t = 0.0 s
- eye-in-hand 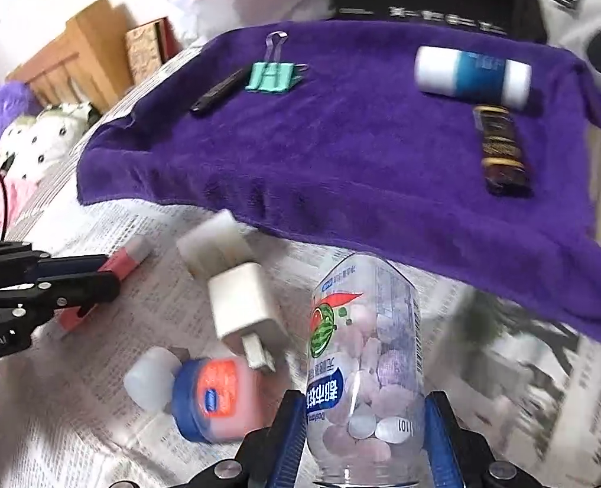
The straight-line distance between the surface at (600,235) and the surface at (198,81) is 35.3 centimetres.
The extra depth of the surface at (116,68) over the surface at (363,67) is 49.2 centimetres.
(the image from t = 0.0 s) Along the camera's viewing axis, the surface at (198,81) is 32.6 centimetres out.
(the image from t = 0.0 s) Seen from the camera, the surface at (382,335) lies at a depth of 9.4 centimetres.
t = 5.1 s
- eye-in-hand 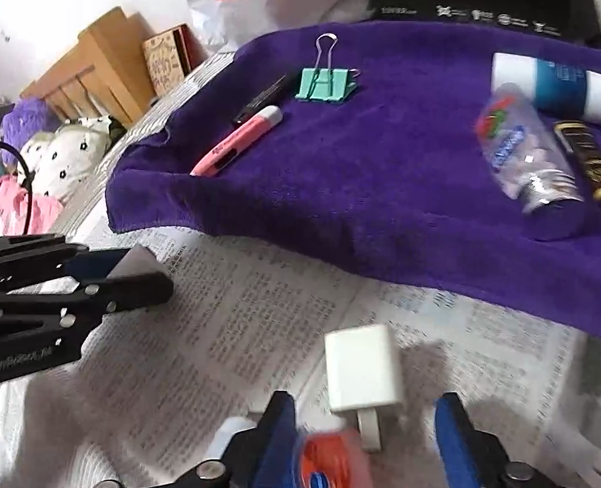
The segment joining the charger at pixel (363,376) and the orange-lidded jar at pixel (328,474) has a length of 3.6 centimetres.
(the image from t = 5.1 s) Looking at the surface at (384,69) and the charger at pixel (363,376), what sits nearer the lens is the charger at pixel (363,376).
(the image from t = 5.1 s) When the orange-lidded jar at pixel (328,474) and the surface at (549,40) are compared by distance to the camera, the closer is the orange-lidded jar at pixel (328,474).
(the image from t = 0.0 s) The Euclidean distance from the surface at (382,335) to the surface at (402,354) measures 0.8 centimetres.
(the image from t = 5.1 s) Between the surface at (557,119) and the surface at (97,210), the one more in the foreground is the surface at (557,119).
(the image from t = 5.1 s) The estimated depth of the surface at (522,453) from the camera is 9.7 centimetres.
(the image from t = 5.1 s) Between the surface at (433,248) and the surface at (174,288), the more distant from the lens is the surface at (174,288).
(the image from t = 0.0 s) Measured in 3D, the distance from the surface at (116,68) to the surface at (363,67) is 79.0 centimetres.
